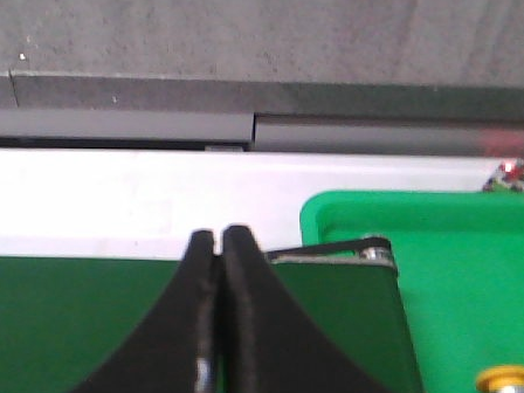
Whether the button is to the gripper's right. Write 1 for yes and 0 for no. 1
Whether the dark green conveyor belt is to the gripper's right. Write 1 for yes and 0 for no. 0
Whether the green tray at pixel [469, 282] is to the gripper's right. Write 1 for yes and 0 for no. 1
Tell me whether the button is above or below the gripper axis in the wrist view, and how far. 21.4 cm down
